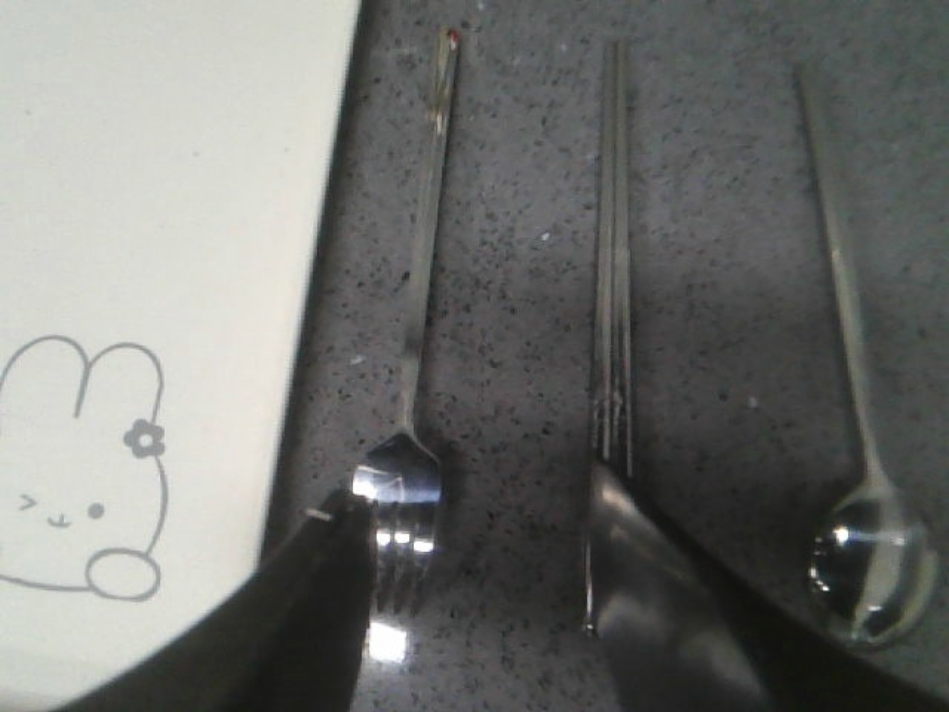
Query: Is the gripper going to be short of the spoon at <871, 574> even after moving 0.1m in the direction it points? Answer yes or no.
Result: no
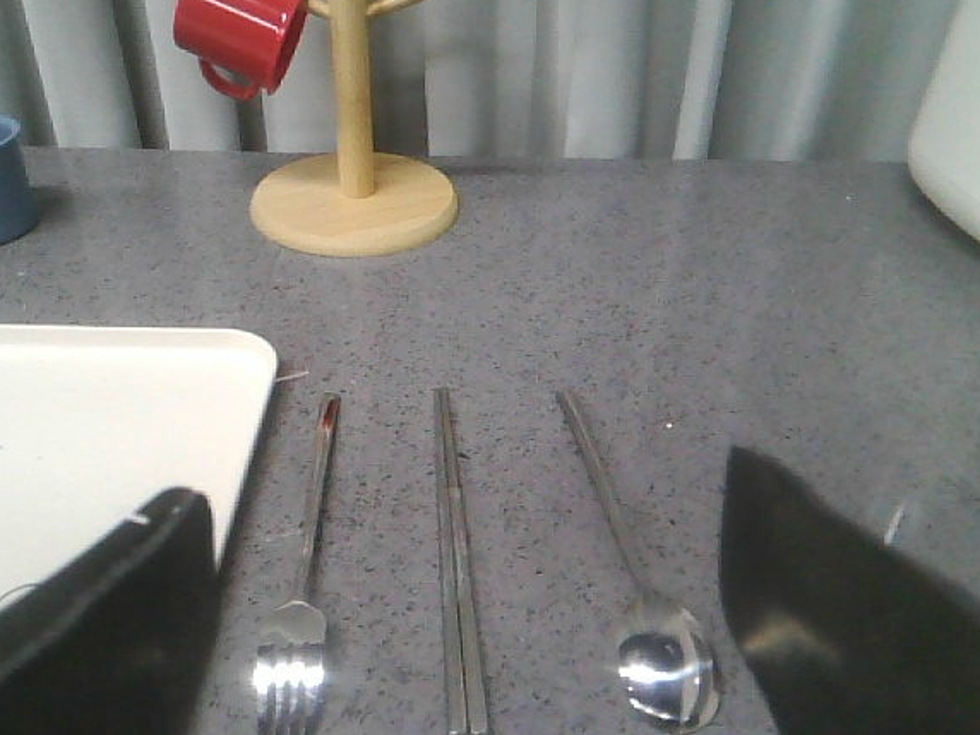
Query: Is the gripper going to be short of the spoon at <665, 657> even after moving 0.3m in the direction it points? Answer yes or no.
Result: no
